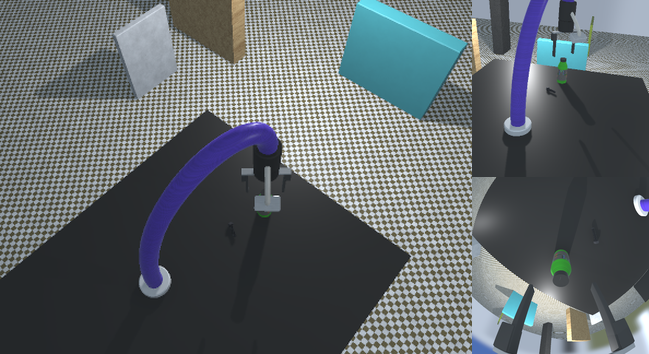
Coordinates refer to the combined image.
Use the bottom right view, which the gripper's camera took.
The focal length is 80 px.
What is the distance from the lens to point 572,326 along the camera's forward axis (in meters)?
1.157

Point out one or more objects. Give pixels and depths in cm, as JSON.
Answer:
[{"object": "bottle", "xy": [561, 268], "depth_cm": 15.2}]

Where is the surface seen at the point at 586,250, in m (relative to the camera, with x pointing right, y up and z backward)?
(0.080, 0.048, -0.237)

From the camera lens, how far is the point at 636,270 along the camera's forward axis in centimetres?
27.2

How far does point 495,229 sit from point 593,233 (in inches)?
12.98

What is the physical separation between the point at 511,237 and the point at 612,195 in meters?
0.360

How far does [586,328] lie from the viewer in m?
1.294

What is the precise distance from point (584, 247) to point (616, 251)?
130 mm

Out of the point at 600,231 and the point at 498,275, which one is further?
the point at 498,275

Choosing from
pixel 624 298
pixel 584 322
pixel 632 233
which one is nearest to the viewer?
pixel 632 233

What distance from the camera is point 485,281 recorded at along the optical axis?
1302 mm

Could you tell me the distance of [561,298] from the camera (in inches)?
13.51

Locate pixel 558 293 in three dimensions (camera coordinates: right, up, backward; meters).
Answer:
(-0.010, -0.124, -0.330)

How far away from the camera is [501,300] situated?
1.600 metres

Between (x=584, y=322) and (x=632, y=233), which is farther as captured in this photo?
(x=584, y=322)

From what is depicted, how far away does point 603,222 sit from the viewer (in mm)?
193

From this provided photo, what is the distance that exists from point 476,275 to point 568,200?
8.248ft

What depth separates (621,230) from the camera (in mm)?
198
